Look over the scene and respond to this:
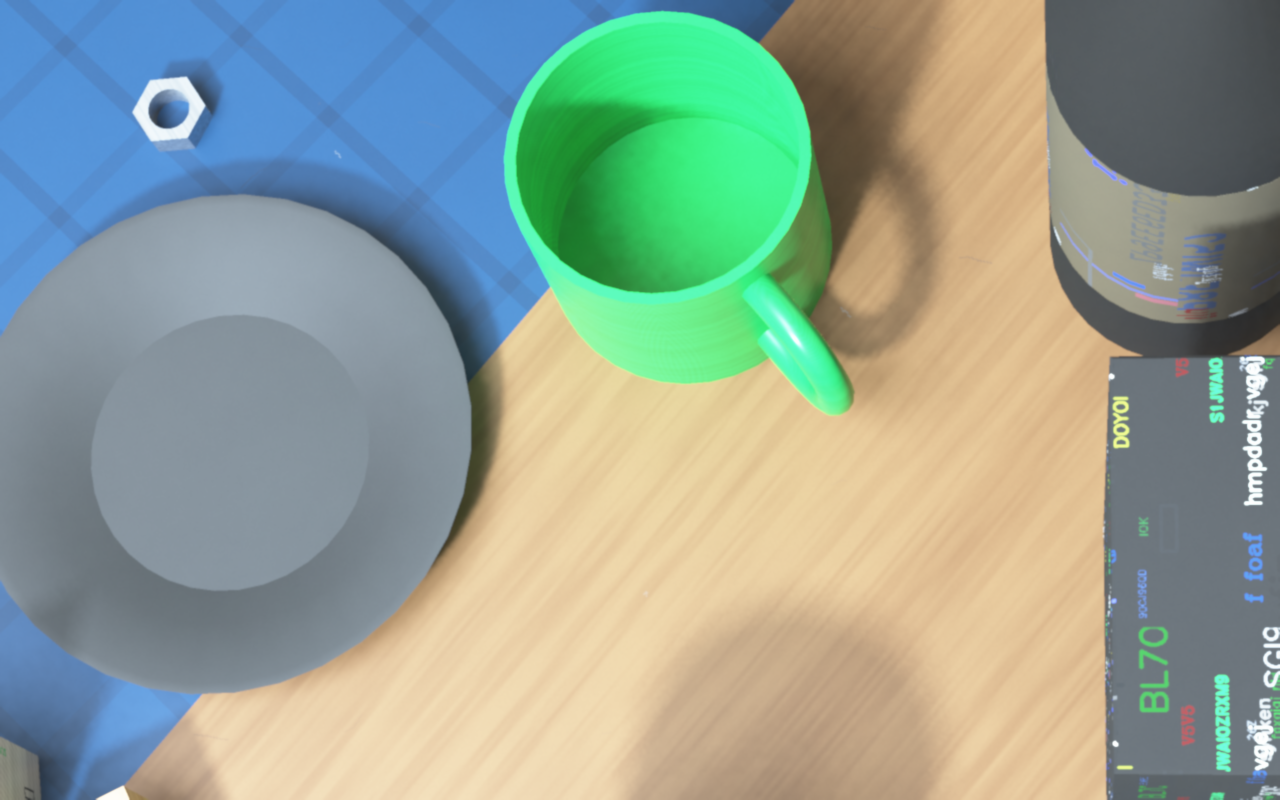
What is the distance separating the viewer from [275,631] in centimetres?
95.1

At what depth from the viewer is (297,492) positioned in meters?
0.969

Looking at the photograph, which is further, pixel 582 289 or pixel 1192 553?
pixel 582 289

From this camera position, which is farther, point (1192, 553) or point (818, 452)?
point (818, 452)

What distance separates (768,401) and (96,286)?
0.201 metres

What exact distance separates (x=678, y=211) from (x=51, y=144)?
0.194m

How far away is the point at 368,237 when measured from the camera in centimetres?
97.2

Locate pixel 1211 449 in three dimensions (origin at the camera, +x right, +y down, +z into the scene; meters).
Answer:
(0.131, 0.011, 0.765)

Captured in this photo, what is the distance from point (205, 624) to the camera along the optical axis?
95.6 cm

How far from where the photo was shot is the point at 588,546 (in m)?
0.958

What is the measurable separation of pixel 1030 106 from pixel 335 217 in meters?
0.205

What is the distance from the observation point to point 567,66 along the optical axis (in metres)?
0.915

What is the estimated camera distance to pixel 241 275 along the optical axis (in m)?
0.982

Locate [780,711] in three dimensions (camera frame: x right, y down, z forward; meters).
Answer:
(0.039, 0.088, 0.939)

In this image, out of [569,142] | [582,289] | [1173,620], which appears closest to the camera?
[1173,620]

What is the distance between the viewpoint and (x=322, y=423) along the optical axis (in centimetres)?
97.4

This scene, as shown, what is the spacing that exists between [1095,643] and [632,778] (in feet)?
0.443
